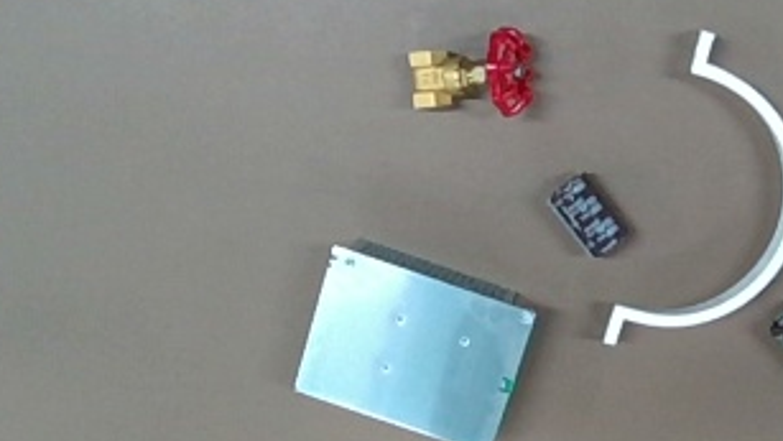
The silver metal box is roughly thirteen centimetres across.
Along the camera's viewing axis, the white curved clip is sixty-one centimetres out.
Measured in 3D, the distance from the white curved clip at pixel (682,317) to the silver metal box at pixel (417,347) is sixteen centimetres.
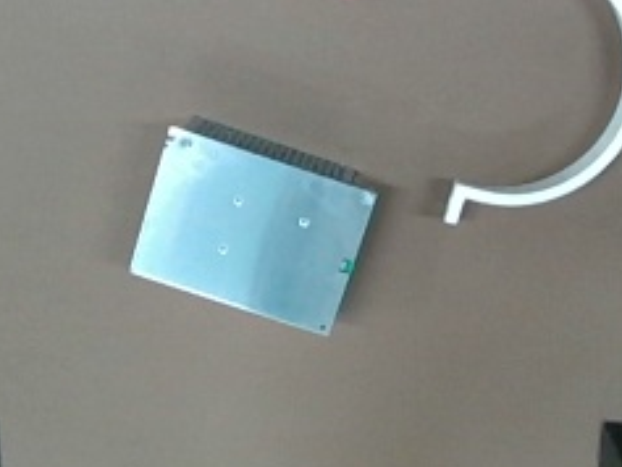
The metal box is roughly thirteen centimetres across.
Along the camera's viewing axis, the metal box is sixty-one centimetres out.
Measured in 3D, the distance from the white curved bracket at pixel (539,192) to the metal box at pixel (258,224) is seventeen centimetres.
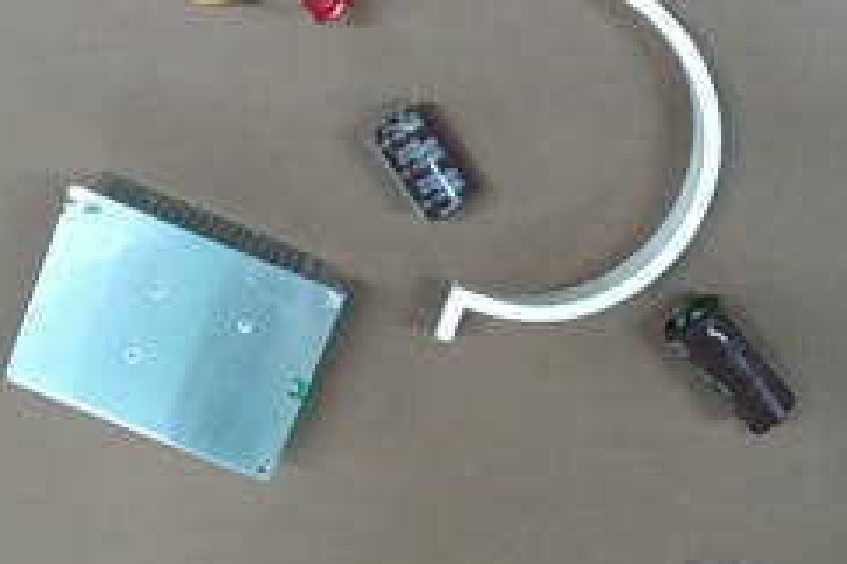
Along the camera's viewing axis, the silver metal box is sixty centimetres out.
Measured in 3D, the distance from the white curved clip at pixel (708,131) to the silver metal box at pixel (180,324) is twenty-five centimetres.
